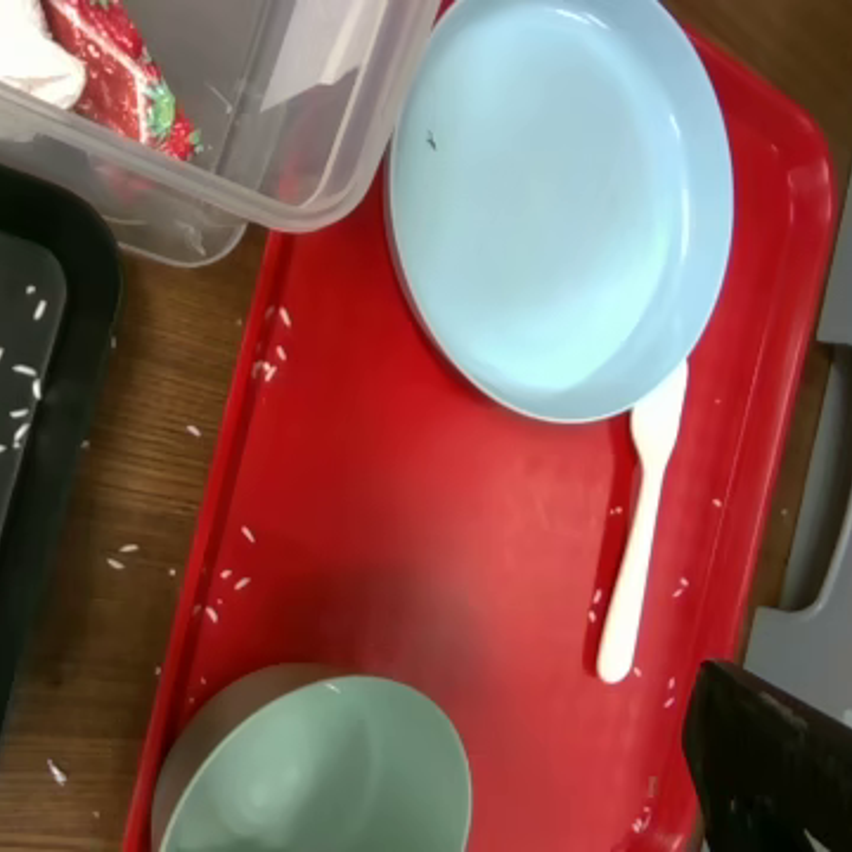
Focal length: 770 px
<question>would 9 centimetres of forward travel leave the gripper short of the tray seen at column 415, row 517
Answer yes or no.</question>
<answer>Yes</answer>
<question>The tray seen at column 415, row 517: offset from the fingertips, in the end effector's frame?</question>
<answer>Right: 4.0 centimetres, down: 9.9 centimetres and forward: 19.6 centimetres</answer>
